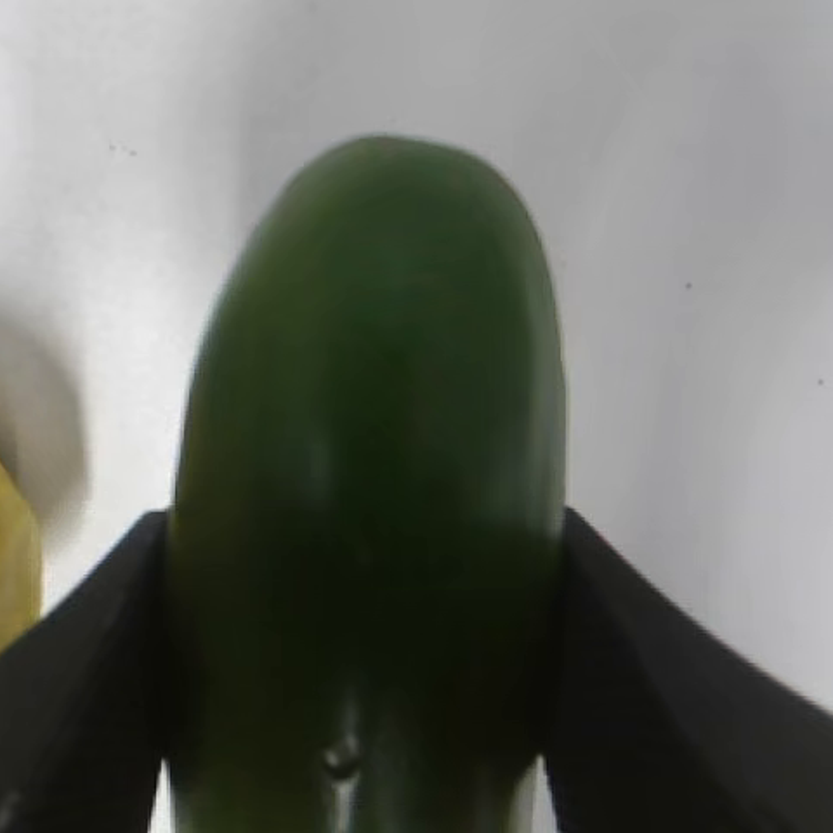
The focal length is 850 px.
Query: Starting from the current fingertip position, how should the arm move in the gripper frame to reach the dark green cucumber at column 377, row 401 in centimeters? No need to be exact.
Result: 0 cm to the right, 4 cm up, 2 cm back
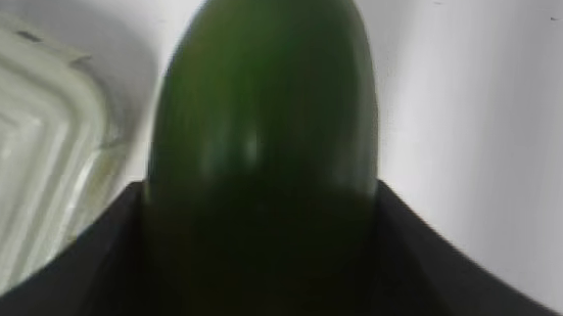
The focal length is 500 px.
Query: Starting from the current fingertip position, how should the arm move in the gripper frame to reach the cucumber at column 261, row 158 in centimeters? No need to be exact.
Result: 0 cm to the right, 3 cm up, 3 cm back
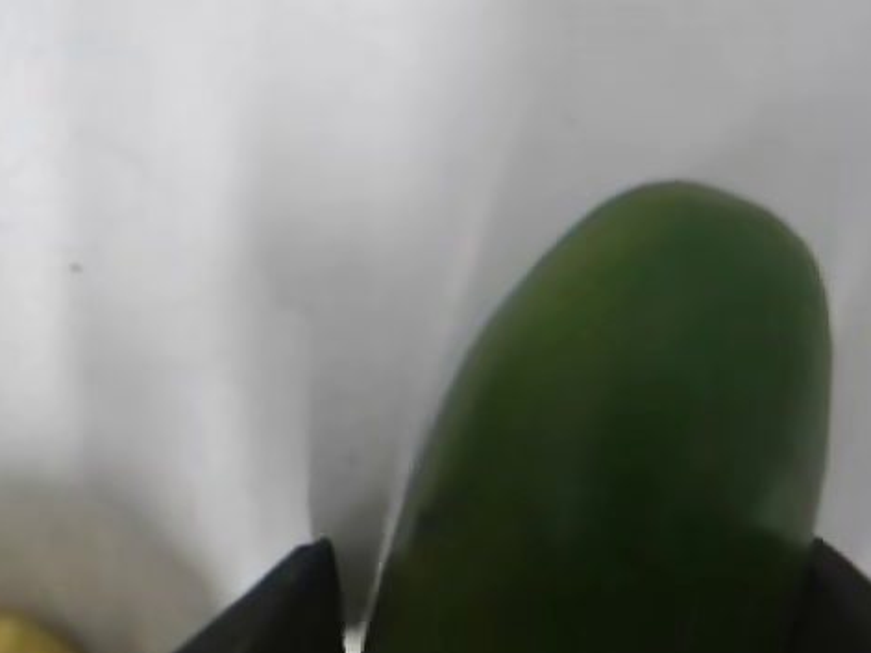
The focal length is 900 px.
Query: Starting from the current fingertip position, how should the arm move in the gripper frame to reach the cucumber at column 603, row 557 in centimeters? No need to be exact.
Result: 1 cm to the right, 2 cm up, 2 cm back
